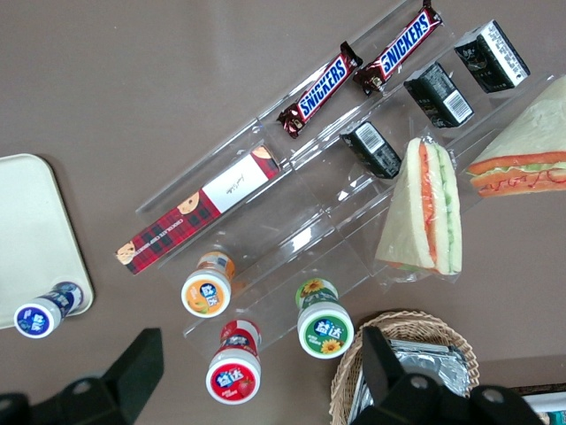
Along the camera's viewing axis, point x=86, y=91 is twenty inches out.
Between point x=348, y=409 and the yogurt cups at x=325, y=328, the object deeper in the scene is point x=348, y=409.
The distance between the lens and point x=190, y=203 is seventeen inches.
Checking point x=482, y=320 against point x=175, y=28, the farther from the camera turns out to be point x=482, y=320.
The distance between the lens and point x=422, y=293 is twenty-three inches.
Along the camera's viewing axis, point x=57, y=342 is twenty-three inches out.
